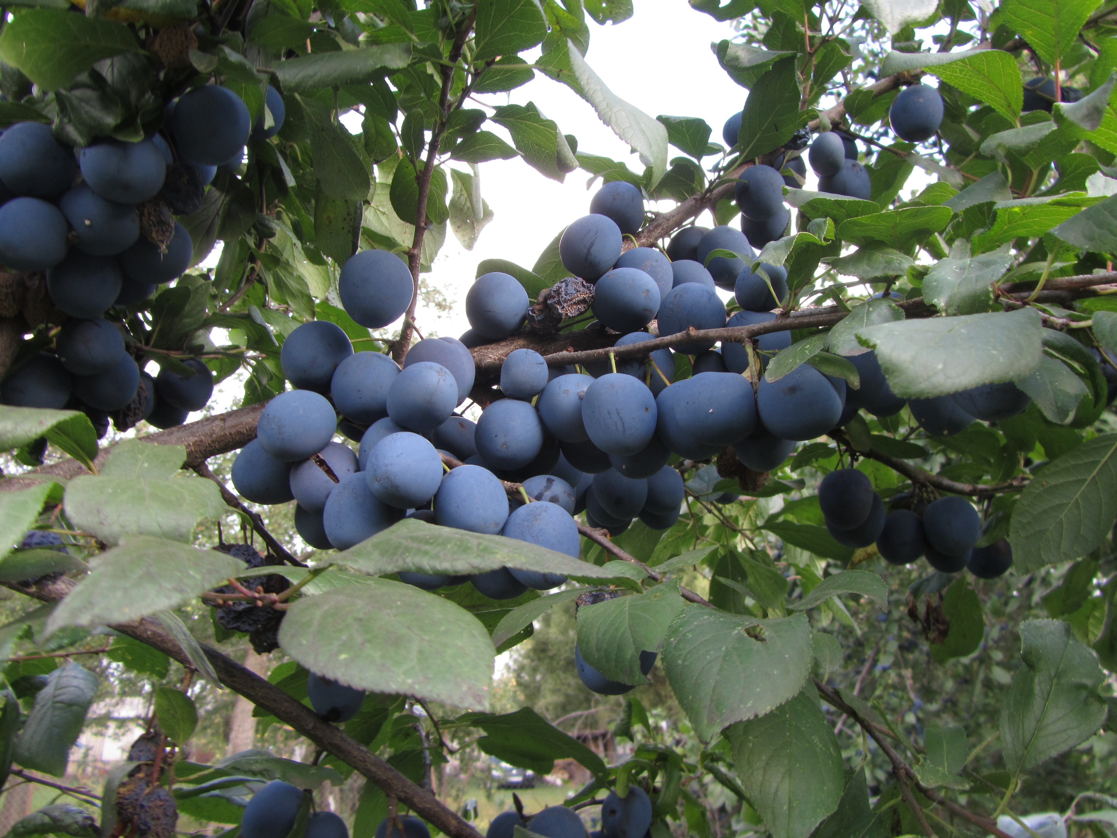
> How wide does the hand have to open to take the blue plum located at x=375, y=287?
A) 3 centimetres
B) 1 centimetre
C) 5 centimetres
A
